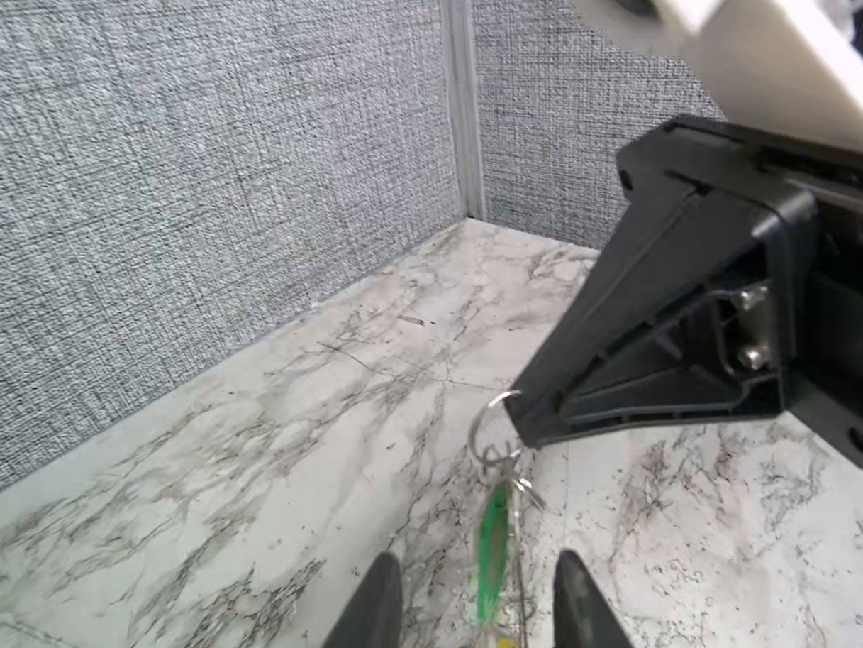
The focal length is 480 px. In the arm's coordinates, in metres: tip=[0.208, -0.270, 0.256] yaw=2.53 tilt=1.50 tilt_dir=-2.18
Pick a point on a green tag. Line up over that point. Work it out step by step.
Green tag: pixel (493, 554)
Going straight down, the gripper lands: below the image
Gap right in the image ≈ 0.005 m
Gap up in the image ≈ 0.036 m
Image right, in the arm's axes = (cos(yaw), sin(yaw)) = (cos(2.53), sin(2.53)) = (-0.819, 0.574)
Image up, in the arm's axes = (-sin(yaw), cos(yaw)) = (-0.574, -0.819)
Move = gap right * image right + gap up * image up = 0.005 * (-0.819, 0.574) + 0.036 * (-0.574, -0.819) = (-0.025, -0.027) m
Goal = tip + move = (0.208, -0.270) + (-0.025, -0.027) = (0.183, -0.297) m
Length of the move = sqrt((-0.025)^2 + (-0.027)^2) = 0.037 m
Lined up before moving (within 0.02 m)? 0.037 >= 0.02, so no
